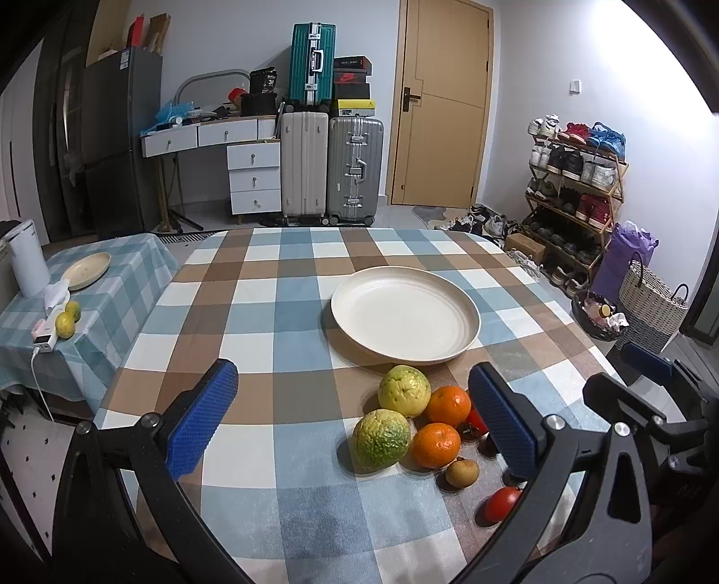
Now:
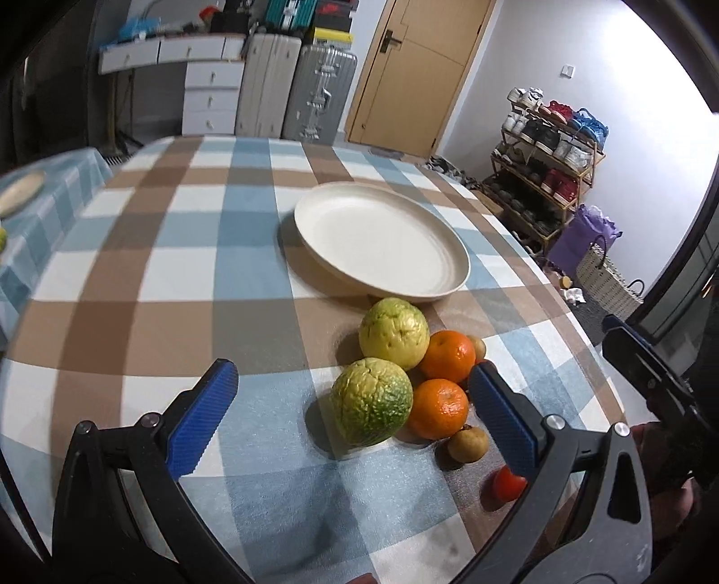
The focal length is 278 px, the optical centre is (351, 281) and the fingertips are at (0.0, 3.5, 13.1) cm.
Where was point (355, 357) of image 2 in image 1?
[372, 409]
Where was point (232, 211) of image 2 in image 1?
[283, 302]
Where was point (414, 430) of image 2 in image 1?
[417, 461]
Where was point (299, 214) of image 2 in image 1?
[335, 302]
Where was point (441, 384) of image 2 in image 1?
[436, 426]
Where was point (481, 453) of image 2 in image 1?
[473, 479]
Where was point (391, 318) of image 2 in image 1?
[396, 381]
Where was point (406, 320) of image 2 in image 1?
[408, 381]
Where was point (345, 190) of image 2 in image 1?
[374, 274]
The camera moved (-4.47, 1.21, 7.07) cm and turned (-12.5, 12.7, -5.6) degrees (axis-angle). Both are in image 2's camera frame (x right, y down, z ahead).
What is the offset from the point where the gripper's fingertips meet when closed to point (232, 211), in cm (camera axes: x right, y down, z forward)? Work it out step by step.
Same point in image 1: (283, 302)
Lens distortion: too large to triangulate
Depth ≈ 28.2 cm
Right of the camera ≈ -13.4 cm
Down from the camera ≈ -7.8 cm
From the fingertips = (right, down, depth) - fingertips = (-13.4, -7.8, 28.2) - (0.0, 3.5, 13.1) = (-13.4, -11.3, 15.1) cm
Between the fingers? no
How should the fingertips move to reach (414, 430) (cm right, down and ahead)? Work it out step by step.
Same point in image 1: (417, 461)
Lens distortion: noticeable, but triangulation still works here
With the camera's turn undone = (417, 461) rotated by (12.5, -12.7, 5.6) degrees = (338, 384)
Disparity in x = 338 - 414 = -76 px
Pixels from centre = 338 - 351 = -13 px
Depth = (focal length × move right - pixels from centre × move ahead) / disparity = (278 × (-4.47) - (-13) × 7.07) / (-76) = (-1242.66 - (-91.91)) / (-76) = -1150.75 / (-76) = 15.1 cm
Right of the camera ≈ 3.9 cm
Down from the camera ≈ 9.2 cm
From the fingertips = (right, down, depth) - fingertips = (3.9, 9.2, 15.1) - (0.0, 3.5, 13.1) = (3.9, 5.7, 2.0) cm
Between the fingers? no
